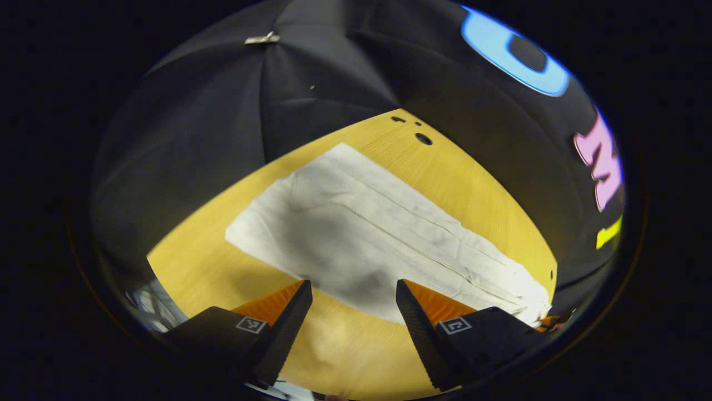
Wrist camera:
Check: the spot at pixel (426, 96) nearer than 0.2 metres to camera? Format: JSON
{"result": false}

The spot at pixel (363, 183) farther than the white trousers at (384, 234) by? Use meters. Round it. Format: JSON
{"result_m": 0.04}

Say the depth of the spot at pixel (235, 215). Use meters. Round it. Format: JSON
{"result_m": 0.17}

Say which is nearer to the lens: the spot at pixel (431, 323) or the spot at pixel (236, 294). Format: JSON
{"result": "spot at pixel (431, 323)"}

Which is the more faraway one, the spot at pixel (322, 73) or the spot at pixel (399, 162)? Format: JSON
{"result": "spot at pixel (322, 73)"}

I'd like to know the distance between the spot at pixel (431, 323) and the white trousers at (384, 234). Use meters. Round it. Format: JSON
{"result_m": 0.15}

